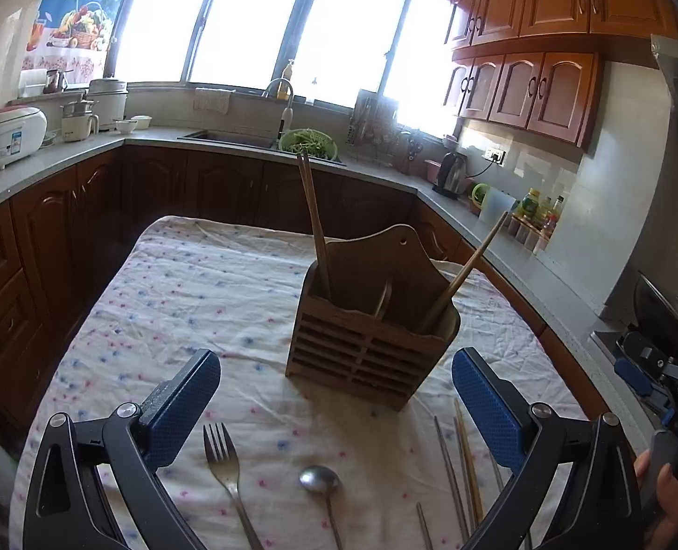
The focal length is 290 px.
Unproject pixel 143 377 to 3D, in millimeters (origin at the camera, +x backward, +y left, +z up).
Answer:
(-237, 203, -109)

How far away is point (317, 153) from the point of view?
1350 mm

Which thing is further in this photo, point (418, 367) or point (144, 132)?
point (144, 132)

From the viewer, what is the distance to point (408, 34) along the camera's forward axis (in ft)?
4.68

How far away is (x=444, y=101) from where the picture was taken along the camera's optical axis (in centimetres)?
153.9

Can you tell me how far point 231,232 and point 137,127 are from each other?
1.27 meters

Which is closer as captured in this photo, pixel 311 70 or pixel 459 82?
pixel 459 82

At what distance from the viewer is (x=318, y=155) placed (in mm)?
1352

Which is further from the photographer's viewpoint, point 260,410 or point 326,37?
point 326,37

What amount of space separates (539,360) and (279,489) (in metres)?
0.50

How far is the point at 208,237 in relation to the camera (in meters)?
0.50

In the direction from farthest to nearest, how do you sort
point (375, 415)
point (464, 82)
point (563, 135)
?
point (464, 82)
point (563, 135)
point (375, 415)

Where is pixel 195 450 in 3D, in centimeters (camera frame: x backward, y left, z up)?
(-19.8, 12.6, -15.8)

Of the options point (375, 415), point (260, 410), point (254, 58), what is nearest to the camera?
point (260, 410)

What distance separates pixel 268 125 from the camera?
4.908ft

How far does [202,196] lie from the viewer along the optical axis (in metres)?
1.17

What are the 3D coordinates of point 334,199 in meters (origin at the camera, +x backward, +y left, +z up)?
(-1.273, 0.021, 0.342)

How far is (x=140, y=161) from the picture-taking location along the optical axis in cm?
100.7

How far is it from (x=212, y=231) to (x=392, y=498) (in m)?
0.51

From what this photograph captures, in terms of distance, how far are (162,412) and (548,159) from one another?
1599 mm

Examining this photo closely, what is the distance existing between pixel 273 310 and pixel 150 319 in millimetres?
172

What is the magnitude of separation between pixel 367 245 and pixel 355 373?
5.20 inches

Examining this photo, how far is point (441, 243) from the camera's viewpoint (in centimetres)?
105.4
